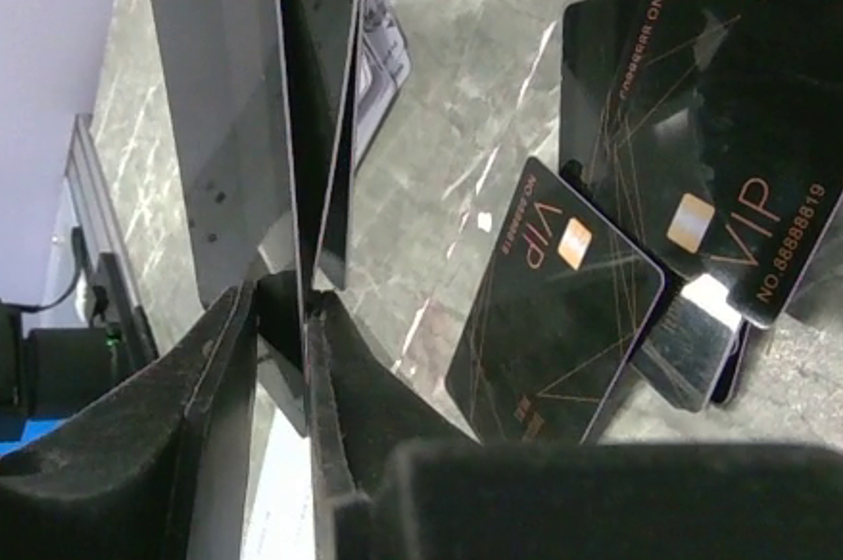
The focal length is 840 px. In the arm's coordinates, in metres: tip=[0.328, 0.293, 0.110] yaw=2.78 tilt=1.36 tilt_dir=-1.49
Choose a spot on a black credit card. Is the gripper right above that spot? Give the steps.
Black credit card: at (569, 294)
Going straight down, the gripper lands at: (637, 320)
Gap right in the picture ≈ -0.021 m
Gap up in the picture ≈ 0.008 m
Picture right, in the arm's axes = (cos(yaw), sin(yaw)) = (cos(2.78), sin(2.78)) = (-0.935, 0.354)
Picture up, in the arm's axes = (-sin(yaw), cos(yaw)) = (-0.354, -0.935)
Move = gap right × picture right + gap up × picture up = -0.021 × (-0.935, 0.354) + 0.008 × (-0.354, -0.935) = (0.017, -0.015) m
New position = tip + move = (0.328, 0.293) + (0.017, -0.015) = (0.345, 0.278) m
Length of the move = √(0.017² + (-0.015)²) = 0.023 m
Lined up (within 0.02 m)? 0.023 ≥ 0.02, so no
